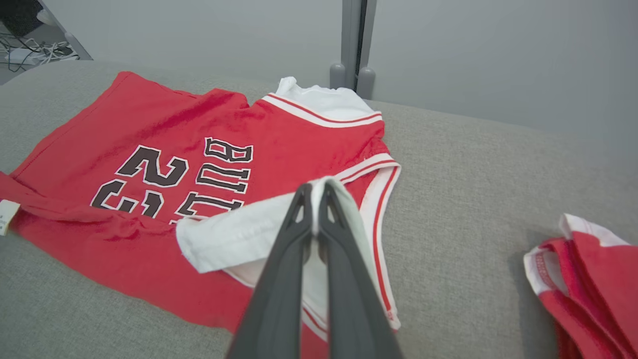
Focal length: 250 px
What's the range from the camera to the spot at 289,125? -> 28.0 cm
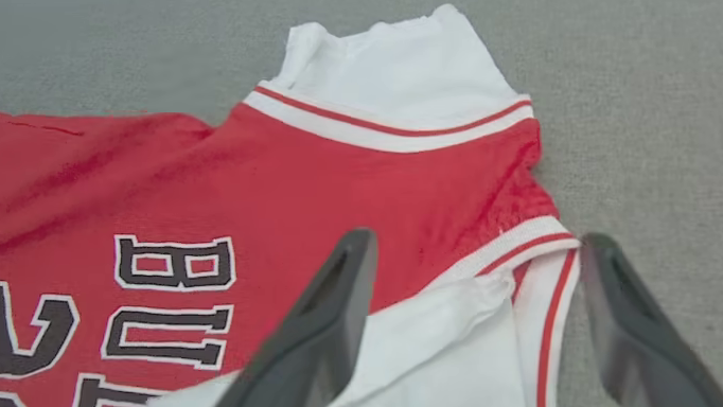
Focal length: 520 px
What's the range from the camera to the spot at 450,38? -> 31.0 cm
